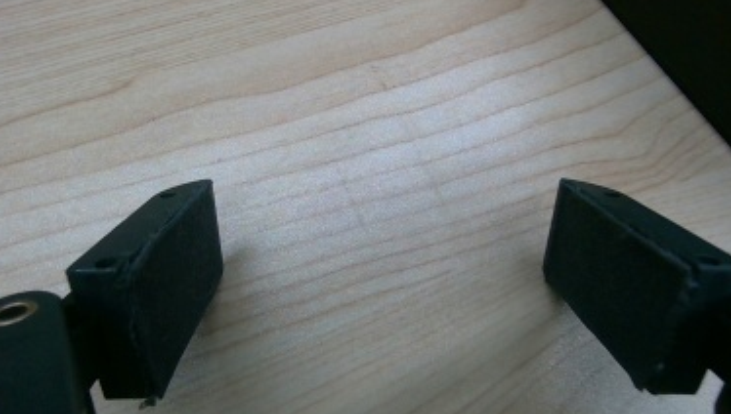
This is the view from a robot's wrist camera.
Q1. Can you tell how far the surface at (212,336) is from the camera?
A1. about 9.3 centimeters

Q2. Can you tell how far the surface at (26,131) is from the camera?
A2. about 11.5 centimeters

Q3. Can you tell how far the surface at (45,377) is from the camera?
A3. about 4.6 centimeters

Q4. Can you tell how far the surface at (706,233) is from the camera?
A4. about 10.8 centimeters

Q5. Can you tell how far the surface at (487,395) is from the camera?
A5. about 9.0 centimeters

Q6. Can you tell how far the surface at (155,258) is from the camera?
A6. about 6.4 centimeters

